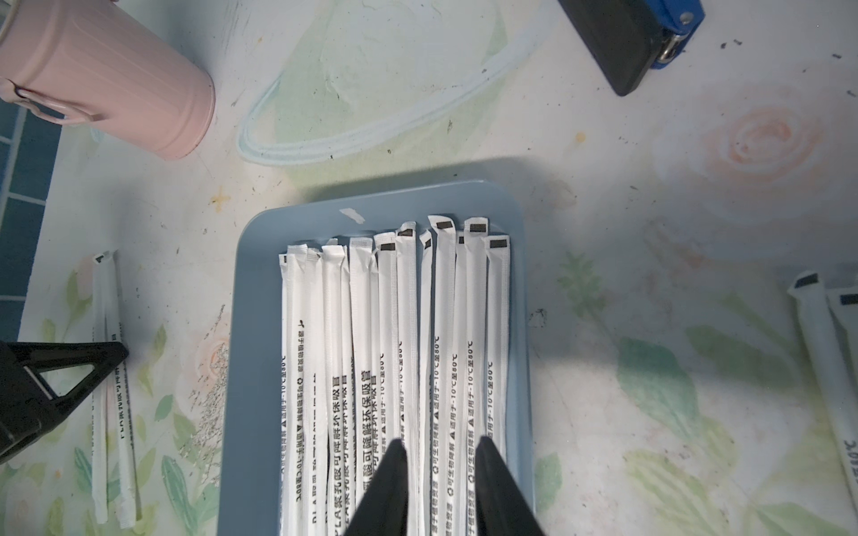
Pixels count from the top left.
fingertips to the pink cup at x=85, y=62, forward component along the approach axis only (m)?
Approx. 0.186 m
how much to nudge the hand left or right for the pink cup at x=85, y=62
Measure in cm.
Left 24.4 cm
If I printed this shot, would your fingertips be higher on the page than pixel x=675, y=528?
Yes
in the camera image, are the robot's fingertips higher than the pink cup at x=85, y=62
No
